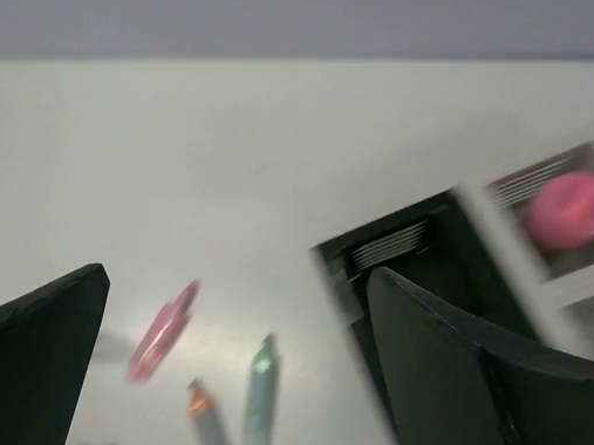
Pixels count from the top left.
**Question:** do i go right to grab the orange highlighter @ (207, 423)?
**Answer:** no

**Question:** Which direction, left or right, aligns the end effector with the pink highlighter @ (170, 320)?
**Answer:** left

**Question:** What depth does the camera see the pink highlighter @ (170, 320) at? Measure in mm.
**Answer:** approximately 474 millimetres

